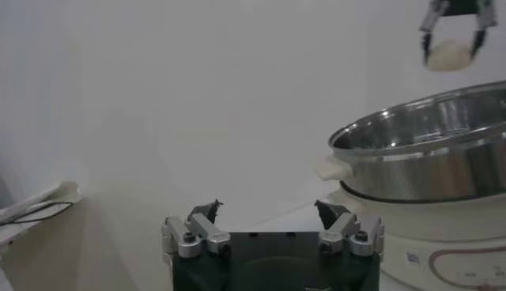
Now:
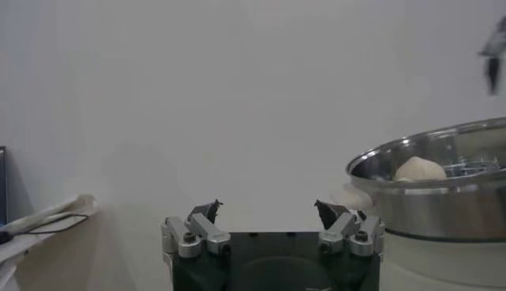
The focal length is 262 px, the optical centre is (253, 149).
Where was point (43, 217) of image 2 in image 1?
[26, 206]
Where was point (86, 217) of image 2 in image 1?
[70, 204]
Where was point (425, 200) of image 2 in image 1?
[402, 165]
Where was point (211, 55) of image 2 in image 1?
[189, 33]
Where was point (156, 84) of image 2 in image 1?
[134, 64]
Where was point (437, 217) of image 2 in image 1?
[413, 180]
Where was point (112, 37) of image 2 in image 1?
[82, 15]
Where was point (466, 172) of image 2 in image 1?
[440, 139]
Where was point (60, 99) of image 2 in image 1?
[31, 83]
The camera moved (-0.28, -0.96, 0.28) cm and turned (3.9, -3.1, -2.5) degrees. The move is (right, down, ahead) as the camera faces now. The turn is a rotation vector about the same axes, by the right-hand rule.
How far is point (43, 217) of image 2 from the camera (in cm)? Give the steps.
In image 1: (26, 206)
Lens distortion: small
Corrected for the turn = (26, 206) rotated by (-3.9, 3.1, 2.5) degrees = (44, 213)
Parallax in y = 213 - 217 = -4 px, too small to triangulate
Depth by eye ~ 63.2 cm
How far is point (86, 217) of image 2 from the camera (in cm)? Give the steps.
In image 1: (70, 204)
Lens distortion: small
Corrected for the turn = (70, 204) rotated by (-3.9, 3.1, 2.5) degrees = (85, 213)
Parallax in y = 213 - 217 = -4 px, too small to triangulate
Depth by eye ~ 64.3 cm
